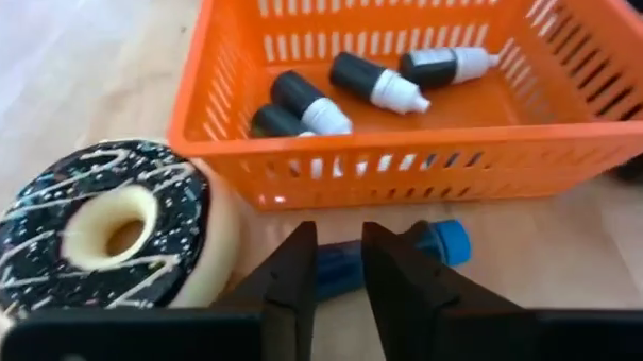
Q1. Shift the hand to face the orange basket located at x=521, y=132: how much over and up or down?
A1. Right 47 mm; up 35 mm.

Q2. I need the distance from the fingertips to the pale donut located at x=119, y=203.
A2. About 77 mm.

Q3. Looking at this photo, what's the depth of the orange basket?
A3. About 91 mm.

